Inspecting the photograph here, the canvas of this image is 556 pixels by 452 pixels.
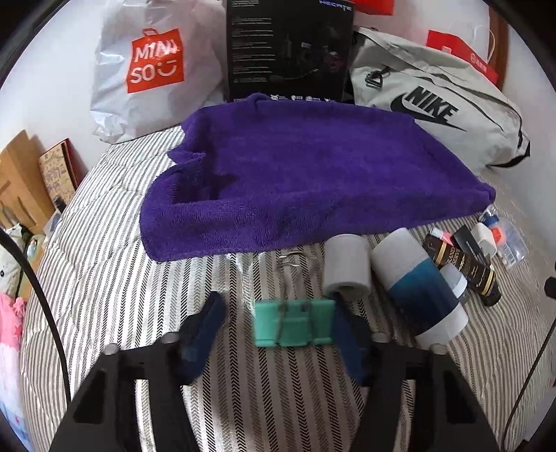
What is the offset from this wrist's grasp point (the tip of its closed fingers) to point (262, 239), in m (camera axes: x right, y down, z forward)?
(-0.007, -0.036, 0.003)

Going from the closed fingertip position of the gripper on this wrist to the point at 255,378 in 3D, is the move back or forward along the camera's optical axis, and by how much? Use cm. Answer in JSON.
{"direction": "back", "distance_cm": 3.6}

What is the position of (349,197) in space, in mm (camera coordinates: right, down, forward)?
(47, -28, 126)

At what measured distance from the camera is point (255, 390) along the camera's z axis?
0.09 m

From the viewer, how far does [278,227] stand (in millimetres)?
129

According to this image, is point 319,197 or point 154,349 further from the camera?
point 319,197

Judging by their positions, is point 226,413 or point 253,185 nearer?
point 226,413

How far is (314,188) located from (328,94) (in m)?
0.27

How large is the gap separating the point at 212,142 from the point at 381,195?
18.2 cm

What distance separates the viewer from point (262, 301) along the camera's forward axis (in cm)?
10.8

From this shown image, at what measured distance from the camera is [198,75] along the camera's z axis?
0.23 m

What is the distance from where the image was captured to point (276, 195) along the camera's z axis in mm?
121

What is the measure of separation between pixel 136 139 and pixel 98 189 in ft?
0.41

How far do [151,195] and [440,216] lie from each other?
242mm

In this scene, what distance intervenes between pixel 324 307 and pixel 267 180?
120 mm

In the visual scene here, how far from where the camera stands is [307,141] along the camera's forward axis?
23.1 cm

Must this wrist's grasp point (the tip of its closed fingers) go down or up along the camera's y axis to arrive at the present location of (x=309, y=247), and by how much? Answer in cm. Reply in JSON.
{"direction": "up", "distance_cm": 3.1}

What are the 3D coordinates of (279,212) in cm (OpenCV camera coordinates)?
(0.3, -1.7, 12.3)

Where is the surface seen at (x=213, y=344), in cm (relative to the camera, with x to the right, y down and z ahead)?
(-3.4, 5.7, 10.5)

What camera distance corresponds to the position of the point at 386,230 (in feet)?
0.50

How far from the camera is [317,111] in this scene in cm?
25.4

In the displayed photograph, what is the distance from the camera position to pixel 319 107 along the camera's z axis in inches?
9.94

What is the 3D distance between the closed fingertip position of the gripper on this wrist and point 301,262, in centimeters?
2.9

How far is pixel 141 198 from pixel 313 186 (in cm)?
16.6

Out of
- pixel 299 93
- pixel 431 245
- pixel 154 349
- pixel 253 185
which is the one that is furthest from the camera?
pixel 299 93

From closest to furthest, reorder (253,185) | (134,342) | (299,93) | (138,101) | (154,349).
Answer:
1. (154,349)
2. (134,342)
3. (253,185)
4. (138,101)
5. (299,93)

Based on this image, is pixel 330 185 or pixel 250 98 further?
pixel 250 98
